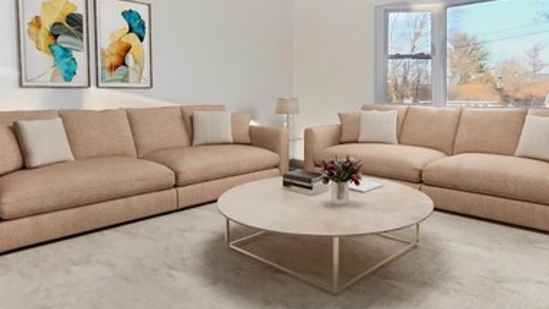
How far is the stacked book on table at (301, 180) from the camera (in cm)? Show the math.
Edge pixels: (282, 178), (325, 185)
True size ≈ 28.6 cm
Apparent size = √((325 - 282)² + (185 - 178)²) = 44 px
Focal length ≈ 420 px
Depth = focal length × true size / apparent size = 420 × 28.6 / 44 = 273.0 cm
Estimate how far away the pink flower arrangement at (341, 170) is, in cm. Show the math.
Edge pixels: (321, 167), (361, 167)
True size ≈ 23.8 cm
Apparent size = 361 - 321 = 40 px
Depth = focal length × true size / apparent size = 420 × 23.8 / 40 = 249.9 cm
